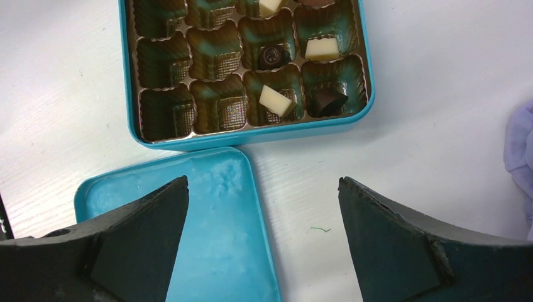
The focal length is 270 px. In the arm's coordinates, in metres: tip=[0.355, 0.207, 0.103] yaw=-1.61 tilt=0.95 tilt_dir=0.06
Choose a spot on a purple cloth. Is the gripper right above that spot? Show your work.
Purple cloth: pixel (518, 135)
Going straight down, the gripper lands at: (279, 176)
Error right in the image ≈ 0.184 m
Error up in the image ≈ 0.031 m
Image right, in the arm's axes = (cos(yaw), sin(yaw)) = (cos(-1.61), sin(-1.61)) = (-0.039, -0.999)
Image up, in the arm's axes = (-sin(yaw), cos(yaw)) = (0.999, -0.039)
Move = error right × image right + error up × image up = 0.184 × (-0.039, -0.999) + 0.031 × (0.999, -0.039) = (0.024, -0.185) m
New position = tip + move = (0.355, 0.207) + (0.024, -0.185) = (0.379, 0.022) m
Distance to move = √(0.024² + (-0.185)²) = 0.187 m
Lined up (within 0.02 m)? 0.187 ≥ 0.02, so no
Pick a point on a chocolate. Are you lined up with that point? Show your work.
Chocolate: pixel (328, 100)
Going straight down, the gripper lands at: (279, 176)
Error right in the image ≈ 0.042 m
Error up in the image ≈ 0.059 m
Image right, in the arm's axes = (cos(yaw), sin(yaw)) = (cos(-1.61), sin(-1.61)) = (-0.039, -0.999)
Image up, in the arm's axes = (-sin(yaw), cos(yaw)) = (0.999, -0.039)
Move = error right × image right + error up × image up = 0.042 × (-0.039, -0.999) + 0.059 × (0.999, -0.039) = (0.057, -0.044) m
New position = tip + move = (0.355, 0.207) + (0.057, -0.044) = (0.412, 0.163) m
Distance to move = √(0.057² + (-0.044)²) = 0.072 m
Lined up (within 0.02 m)? 0.072 ≥ 0.02, so no
